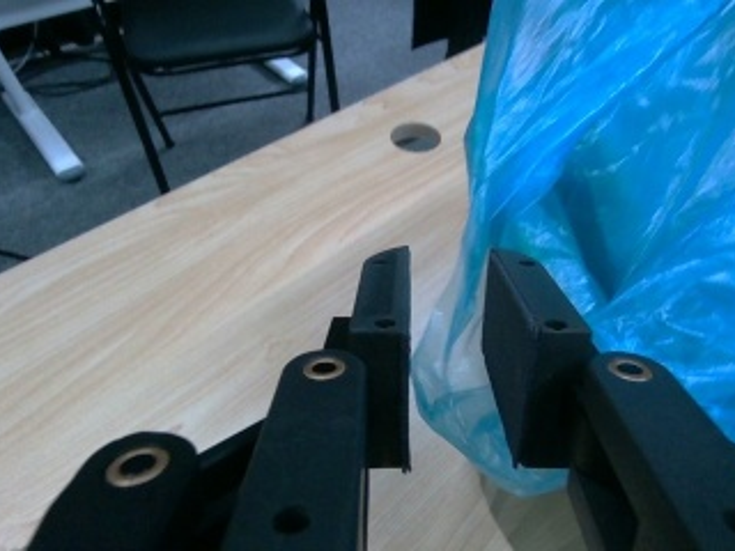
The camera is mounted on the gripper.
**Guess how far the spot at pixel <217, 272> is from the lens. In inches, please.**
about 15.0 in

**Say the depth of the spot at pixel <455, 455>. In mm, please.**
about 289 mm

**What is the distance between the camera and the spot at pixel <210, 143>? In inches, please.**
about 58.6 in

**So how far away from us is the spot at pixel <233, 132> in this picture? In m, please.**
about 1.521 m

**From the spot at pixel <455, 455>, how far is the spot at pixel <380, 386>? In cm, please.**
about 23.3 cm

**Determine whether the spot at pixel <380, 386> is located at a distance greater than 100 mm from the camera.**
nope

